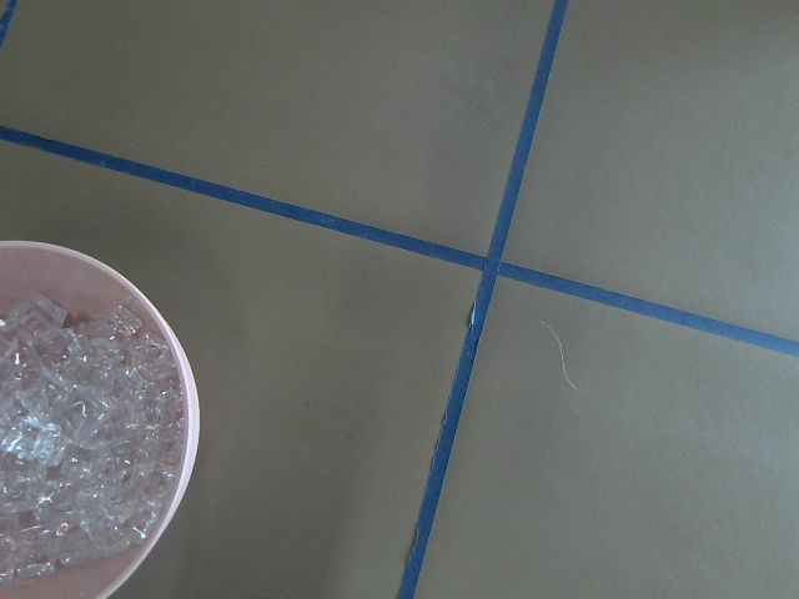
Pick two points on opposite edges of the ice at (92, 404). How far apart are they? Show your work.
Physical size ≈ 13.8 cm
Opposite edges: (92, 321), (92, 558)
Size in pixels = 558 - 321 = 237 px
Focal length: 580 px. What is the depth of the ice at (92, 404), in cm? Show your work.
Depth = focal length * physical size / size in pixels = 580 * 13.8 / 237 = 33.8 cm
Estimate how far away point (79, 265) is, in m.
0.314
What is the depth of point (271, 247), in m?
0.405
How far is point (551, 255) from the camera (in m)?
0.407
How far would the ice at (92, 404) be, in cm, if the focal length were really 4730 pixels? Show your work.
Depth = focal length * physical size / size in pixels = 4730 * 13.8 / 237 = 275.4 cm
